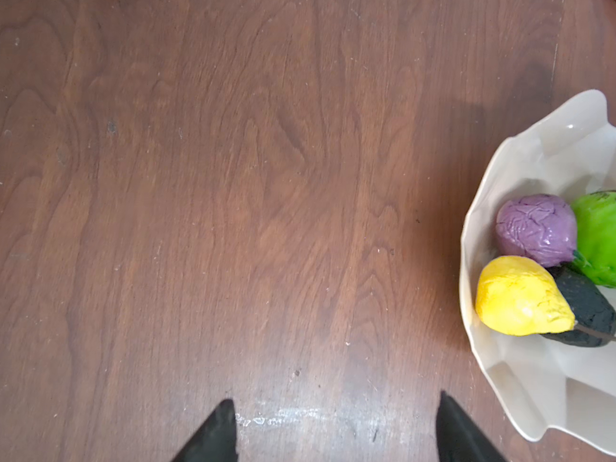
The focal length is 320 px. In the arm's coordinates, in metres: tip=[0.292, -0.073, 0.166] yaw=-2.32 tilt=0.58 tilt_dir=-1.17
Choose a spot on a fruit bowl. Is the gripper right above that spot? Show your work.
Fruit bowl: pixel (575, 390)
Where the gripper would land: (287, 307)
Gap right in the picture ≈ 0.235 m
Gap up in the picture ≈ -0.069 m
Picture right, in the arm's axes = (cos(yaw), sin(yaw)) = (cos(-2.32), sin(-2.32)) = (-0.681, -0.732)
Picture up, in the arm's axes = (-sin(yaw), cos(yaw)) = (0.732, -0.681)
Move = gap right × picture right + gap up × picture up = 0.235 × (-0.681, -0.732) + (-0.069) × (0.732, -0.681) = (-0.211, -0.125) m
New position = tip + move = (0.292, -0.073) + (-0.211, -0.125) = (0.081, -0.198) m
Distance to move = √((-0.211)² + (-0.125)²) = 0.245 m
Lined up (within 0.02 m)? 0.245 ≥ 0.02, so no
